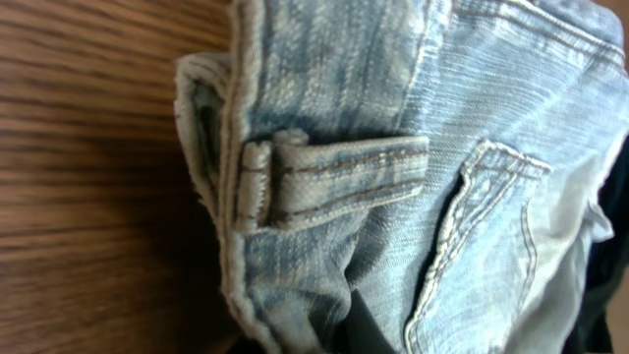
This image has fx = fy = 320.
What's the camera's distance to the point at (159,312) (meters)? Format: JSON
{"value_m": 0.08}

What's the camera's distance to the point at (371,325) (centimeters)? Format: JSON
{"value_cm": 6}

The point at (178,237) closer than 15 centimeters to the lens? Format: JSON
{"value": true}

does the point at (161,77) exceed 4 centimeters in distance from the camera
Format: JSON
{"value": true}

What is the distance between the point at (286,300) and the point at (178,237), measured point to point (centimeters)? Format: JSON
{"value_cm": 3}

